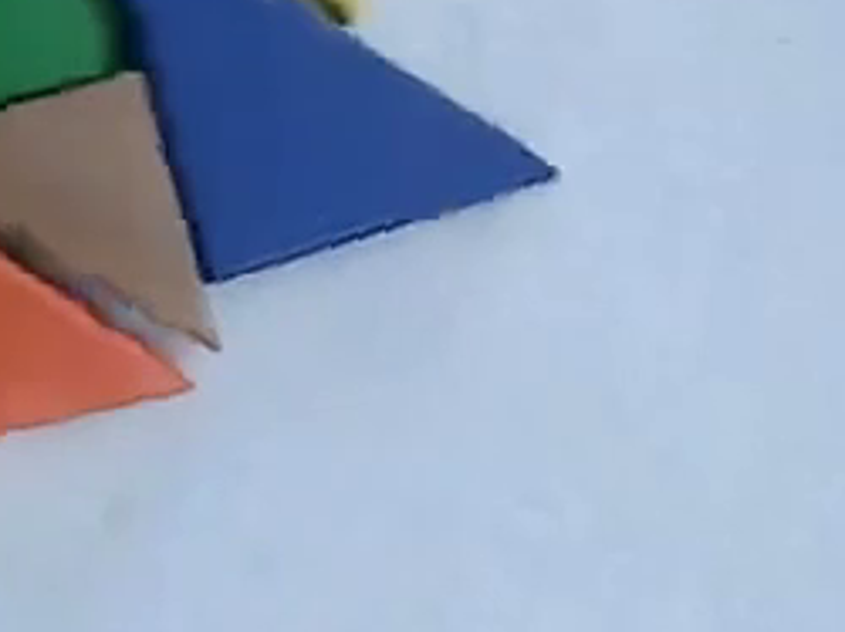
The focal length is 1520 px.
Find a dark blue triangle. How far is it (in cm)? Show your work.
Location: (302, 143)
Edge pixels: (192, 230), (326, 23)
Apparent size = sqrt((326 - 192)**2 + (230 - 23)**2) = 247 px
Actual size ~ 2.9 cm
Distance = focal length * actual size / apparent size = 1520 * 2.9 / 247 = 17.8 cm
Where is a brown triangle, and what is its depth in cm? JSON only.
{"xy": [62, 177], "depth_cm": 17.4}
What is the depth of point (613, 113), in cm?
19.1
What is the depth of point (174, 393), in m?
0.184
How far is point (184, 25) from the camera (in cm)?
17.8
